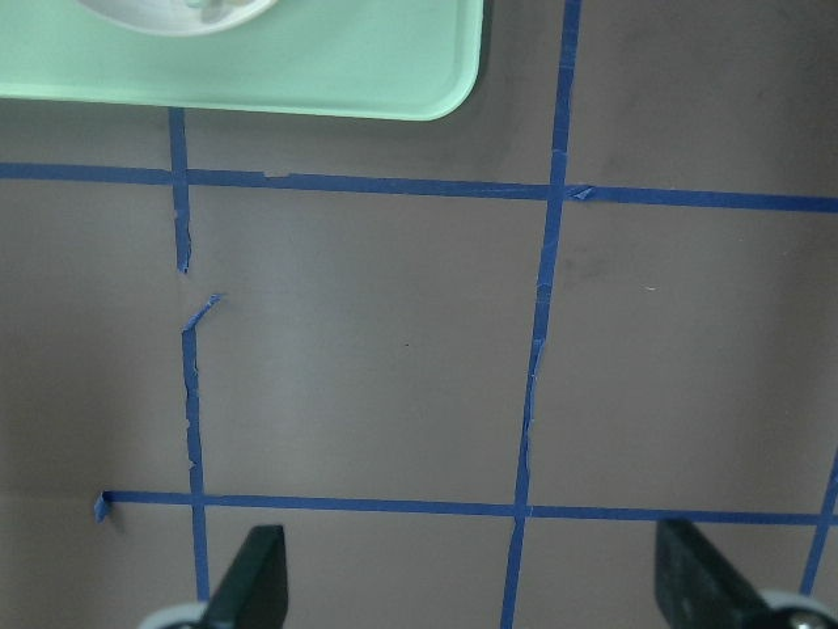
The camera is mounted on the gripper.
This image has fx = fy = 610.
fingers to the green tray at (x=400, y=59) forward along the tool axis (cm): 23
EE vertical move in image to aim at the green tray at (x=400, y=59): up
the green tray at (x=400, y=59) left/right of gripper: left
